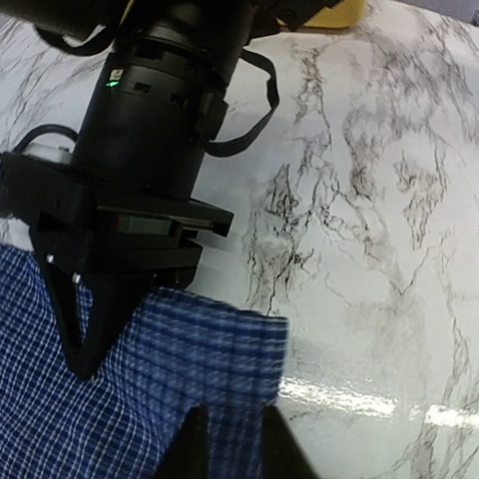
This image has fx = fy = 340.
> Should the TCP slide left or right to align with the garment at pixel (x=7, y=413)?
Left.
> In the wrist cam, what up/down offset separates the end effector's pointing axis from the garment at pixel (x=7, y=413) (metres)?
0.075 m down.
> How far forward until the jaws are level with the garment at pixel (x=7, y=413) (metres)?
0.040 m.
